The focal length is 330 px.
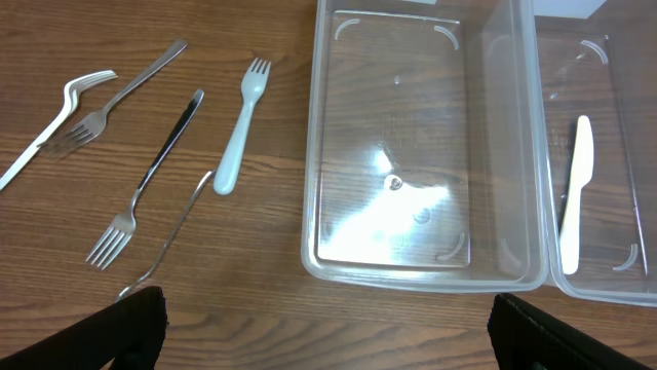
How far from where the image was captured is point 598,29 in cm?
41.4

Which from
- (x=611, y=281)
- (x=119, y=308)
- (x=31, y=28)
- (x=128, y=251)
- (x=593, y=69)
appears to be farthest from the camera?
(x=593, y=69)

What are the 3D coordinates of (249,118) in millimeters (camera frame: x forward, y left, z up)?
(359, 86, 73)

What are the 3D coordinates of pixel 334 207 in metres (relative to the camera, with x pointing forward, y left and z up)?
(0.346, -0.004, -0.022)

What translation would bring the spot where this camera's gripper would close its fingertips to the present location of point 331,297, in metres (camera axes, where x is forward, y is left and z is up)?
(0.231, -0.002, -0.075)

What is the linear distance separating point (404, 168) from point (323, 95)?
0.121 metres

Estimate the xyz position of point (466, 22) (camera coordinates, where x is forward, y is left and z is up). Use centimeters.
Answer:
(40.2, -16.6, 19.9)

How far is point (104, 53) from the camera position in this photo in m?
0.369

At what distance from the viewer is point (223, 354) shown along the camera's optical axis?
0.309 meters

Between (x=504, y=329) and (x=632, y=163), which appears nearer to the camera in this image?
(x=504, y=329)

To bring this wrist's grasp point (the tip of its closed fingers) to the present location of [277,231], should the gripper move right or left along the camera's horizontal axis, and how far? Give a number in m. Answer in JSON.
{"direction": "left", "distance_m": 0.052}

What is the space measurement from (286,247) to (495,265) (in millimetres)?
215

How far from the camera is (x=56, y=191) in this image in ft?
1.092

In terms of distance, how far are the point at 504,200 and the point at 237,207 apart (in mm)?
283

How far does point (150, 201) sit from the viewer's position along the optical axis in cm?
33.6

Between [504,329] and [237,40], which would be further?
[237,40]

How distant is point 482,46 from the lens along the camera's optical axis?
0.397 meters

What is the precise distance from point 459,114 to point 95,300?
1.377 ft

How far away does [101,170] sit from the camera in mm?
340

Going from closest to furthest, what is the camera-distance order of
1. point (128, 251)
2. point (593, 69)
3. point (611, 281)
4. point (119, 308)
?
point (119, 308)
point (128, 251)
point (611, 281)
point (593, 69)

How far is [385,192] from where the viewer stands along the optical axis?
353 mm

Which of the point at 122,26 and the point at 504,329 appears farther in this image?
the point at 122,26

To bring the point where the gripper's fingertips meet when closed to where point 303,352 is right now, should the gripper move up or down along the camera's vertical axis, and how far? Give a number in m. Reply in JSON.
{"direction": "down", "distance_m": 0.123}

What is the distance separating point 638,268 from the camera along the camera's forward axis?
1.149 feet

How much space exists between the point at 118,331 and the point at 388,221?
0.960 ft

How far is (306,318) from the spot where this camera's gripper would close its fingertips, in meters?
0.245

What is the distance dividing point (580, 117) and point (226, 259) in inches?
16.66
